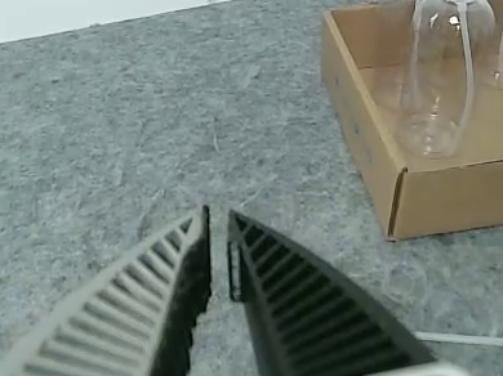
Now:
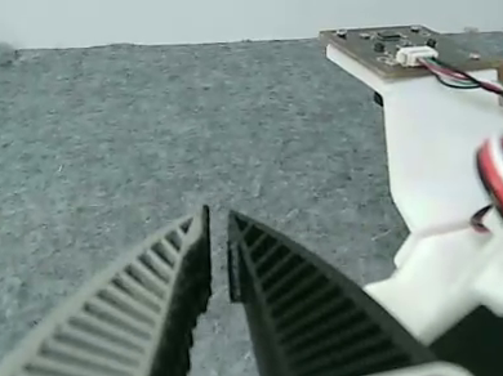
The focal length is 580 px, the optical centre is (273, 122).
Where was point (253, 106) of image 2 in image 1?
[108, 92]
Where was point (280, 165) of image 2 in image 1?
[141, 148]
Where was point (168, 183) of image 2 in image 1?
[22, 188]
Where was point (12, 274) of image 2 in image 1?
out of view
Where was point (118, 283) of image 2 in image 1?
on the gripper
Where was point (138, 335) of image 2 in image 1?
on the gripper
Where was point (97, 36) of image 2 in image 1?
out of view
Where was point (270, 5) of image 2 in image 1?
out of view
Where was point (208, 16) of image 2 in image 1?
[46, 4]
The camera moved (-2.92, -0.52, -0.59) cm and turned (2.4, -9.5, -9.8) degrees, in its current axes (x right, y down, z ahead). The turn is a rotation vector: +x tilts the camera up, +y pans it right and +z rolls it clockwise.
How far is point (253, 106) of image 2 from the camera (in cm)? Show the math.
Same point in image 1: (108, 92)
Lens distortion: small
With the camera's turn undone = (108, 92) rotated by (-2.4, 9.5, 9.8) degrees = (213, 98)
Shift in x = 213 - 253 = -40 px
Pixels from centre = 213 - 273 = -60 px
Depth = (focal length × move right - pixels from centre × move ahead) / shift = (580 × (-2.92) - (-60) × (-0.59)) / (-40) = (-1693.6 - 35.4) / (-40) = -1729 / (-40) = 43.2 cm
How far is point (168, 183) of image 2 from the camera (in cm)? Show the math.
Same point in image 1: (22, 188)
Lens distortion: small
With the camera's turn undone = (22, 188) rotated by (-2.4, 9.5, 9.8) degrees = (119, 175)
Shift in x = 119 - 168 = -49 px
Pixels from centre = 119 - 273 = -154 px
Depth = (focal length × move right - pixels from centre × move ahead) / shift = (580 × (-2.92) - (-154) × (-0.59)) / (-49) = (-1693.6 - 90.86) / (-49) = -1784.46 / (-49) = 36.4 cm
